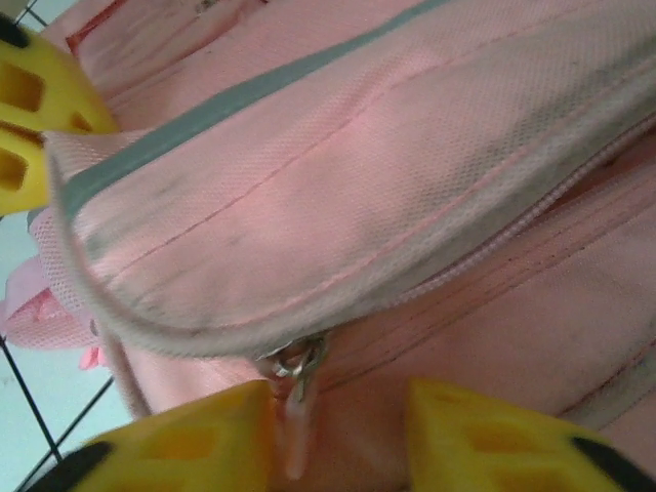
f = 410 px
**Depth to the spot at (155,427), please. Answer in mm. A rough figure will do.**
around 70 millimetres

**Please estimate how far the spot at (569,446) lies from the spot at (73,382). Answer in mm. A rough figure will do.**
around 297 millimetres

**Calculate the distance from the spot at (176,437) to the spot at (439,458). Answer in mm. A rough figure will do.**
around 45 millimetres

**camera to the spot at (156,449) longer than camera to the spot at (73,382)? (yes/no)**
no

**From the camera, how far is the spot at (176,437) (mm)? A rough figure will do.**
around 71 millimetres

